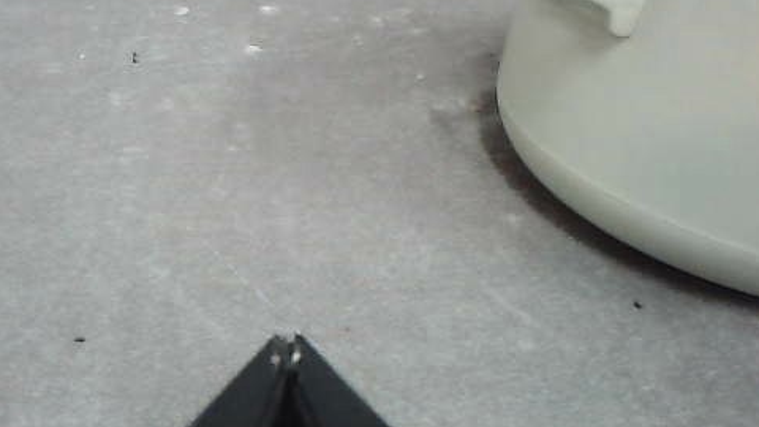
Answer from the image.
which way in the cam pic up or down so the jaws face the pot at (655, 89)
Up.
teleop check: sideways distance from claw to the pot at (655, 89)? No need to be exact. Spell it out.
Right by five inches.
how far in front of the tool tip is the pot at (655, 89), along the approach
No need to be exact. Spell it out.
Six inches.
